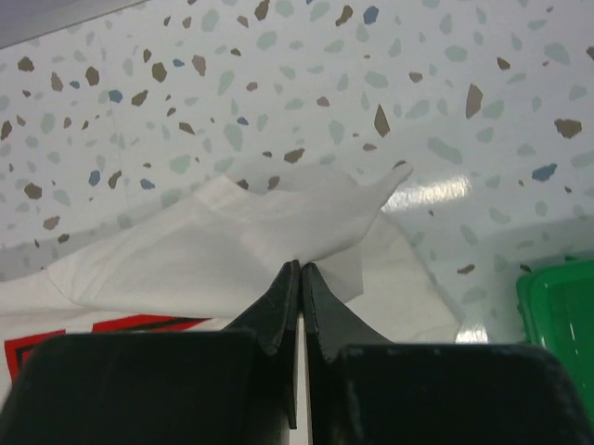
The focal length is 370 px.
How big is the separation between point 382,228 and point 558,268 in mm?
126

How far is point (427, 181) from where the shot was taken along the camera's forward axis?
0.987ft

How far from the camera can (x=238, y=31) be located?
32.6 cm

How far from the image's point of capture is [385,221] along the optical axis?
0.307m

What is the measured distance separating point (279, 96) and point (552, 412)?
1.054ft

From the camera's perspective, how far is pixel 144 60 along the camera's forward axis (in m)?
0.341

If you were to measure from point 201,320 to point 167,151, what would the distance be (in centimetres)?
15.9

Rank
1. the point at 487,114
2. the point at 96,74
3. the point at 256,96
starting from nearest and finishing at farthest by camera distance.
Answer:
the point at 487,114 < the point at 256,96 < the point at 96,74

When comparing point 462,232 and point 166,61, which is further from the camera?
point 166,61

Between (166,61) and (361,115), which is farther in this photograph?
(166,61)

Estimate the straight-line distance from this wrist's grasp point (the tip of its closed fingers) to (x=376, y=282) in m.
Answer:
0.173

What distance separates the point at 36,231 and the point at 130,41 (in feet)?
0.687

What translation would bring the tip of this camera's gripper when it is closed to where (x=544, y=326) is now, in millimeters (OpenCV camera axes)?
(157, 46, 84)

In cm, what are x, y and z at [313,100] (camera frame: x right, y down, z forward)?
(0.8, -11.1, 31.6)

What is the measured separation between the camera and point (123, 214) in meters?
0.346

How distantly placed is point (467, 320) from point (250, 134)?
24.3 cm

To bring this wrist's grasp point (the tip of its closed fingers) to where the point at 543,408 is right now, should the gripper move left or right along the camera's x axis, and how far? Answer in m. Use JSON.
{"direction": "right", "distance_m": 0.021}

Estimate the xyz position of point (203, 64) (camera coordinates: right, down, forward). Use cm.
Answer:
(-9.2, -15.0, 33.1)

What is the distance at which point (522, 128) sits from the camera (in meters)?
0.288

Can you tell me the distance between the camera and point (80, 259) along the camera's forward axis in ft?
1.097

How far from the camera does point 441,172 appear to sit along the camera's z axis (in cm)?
29.9

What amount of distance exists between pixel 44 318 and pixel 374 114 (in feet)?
1.216

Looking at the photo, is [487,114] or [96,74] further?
[96,74]

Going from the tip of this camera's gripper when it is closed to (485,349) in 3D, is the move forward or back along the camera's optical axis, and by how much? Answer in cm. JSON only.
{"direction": "back", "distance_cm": 11.6}

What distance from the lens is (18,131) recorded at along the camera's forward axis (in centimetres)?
36.4

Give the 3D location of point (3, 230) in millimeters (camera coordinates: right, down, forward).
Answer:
(-308, 2, 369)

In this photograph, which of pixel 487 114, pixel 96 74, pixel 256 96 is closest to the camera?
pixel 487 114
